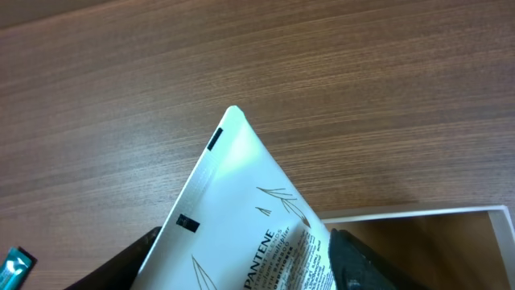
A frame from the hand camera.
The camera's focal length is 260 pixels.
How much do the fingers need to go left or right to get in line with the white tube seen at (x=242, y=241)?
Answer:
0.4 cm left
Range to the white tube seen at (x=242, y=241)?
Answer:
9.2 cm
